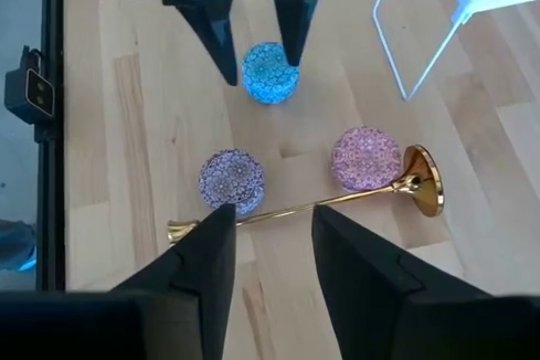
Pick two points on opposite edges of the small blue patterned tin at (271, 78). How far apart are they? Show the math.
Physical size ≈ 6.4 cm
Endpoints: (251, 50), (286, 98)
Size in pixels = √((286 − 251)² + (98 − 50)²) = 59 px
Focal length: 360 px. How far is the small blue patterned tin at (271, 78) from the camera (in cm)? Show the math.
Distance = focal length × physical size ÷ size in pixels = 360 × 6.4 ÷ 59 = 39.1 cm
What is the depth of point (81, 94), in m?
0.428
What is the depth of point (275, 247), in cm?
34.9
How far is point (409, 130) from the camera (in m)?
0.381
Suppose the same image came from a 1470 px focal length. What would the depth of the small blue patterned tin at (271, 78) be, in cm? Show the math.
Distance = focal length × physical size ÷ size in pixels = 1470 × 6.4 ÷ 59 = 159.5 cm
